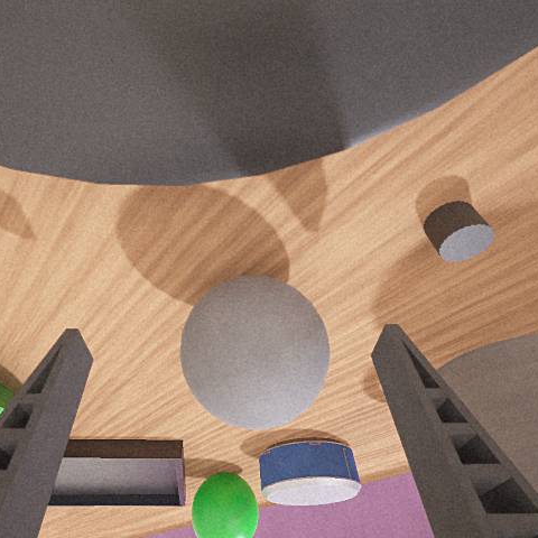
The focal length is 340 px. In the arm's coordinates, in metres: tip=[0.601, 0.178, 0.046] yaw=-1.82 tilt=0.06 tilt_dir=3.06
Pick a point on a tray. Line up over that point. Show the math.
Tray: at (112, 475)
Going straight down, the gripper lands at: (229, 280)
Error right in the image: about -0.126 m
Error up in the image: about -0.299 m
Image right, in the arm's axes = (cos(yaw), sin(yaw)) = (cos(-1.82), sin(-1.82)) = (-0.247, -0.969)
Image up, in the arm's axes = (-sin(yaw), cos(yaw)) = (0.969, -0.247)
Move = error right * image right + error up * image up = -0.126 * (-0.247, -0.969) + (-0.299) * (0.969, -0.247) = (-0.259, 0.196) m
Target = tip + move = (0.601, 0.178) + (-0.259, 0.196) = (0.342, 0.374) m
Distance to move = sqrt((-0.259)^2 + 0.196^2) = 0.325 m
Already lined up (within 0.02 m)? 0.325 >= 0.02, so no
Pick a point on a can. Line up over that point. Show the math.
Can: at (308, 472)
Going straight down, the gripper lands at: (229, 280)
Error right in the image: about 0.058 m
Error up in the image: about -0.204 m
Image right, in the arm's axes = (cos(yaw), sin(yaw)) = (cos(-1.82), sin(-1.82)) = (-0.247, -0.969)
Image up, in the arm's axes = (-sin(yaw), cos(yaw)) = (0.969, -0.247)
Move = error right * image right + error up * image up = 0.058 * (-0.247, -0.969) + (-0.204) * (0.969, -0.247) = (-0.212, -0.006) m
Target = tip + move = (0.601, 0.178) + (-0.212, -0.006) = (0.389, 0.172) m
Distance to move = sqrt((-0.212)^2 + (-0.006)^2) = 0.212 m
Already lined up (within 0.02 m)? 0.212 >= 0.02, so no
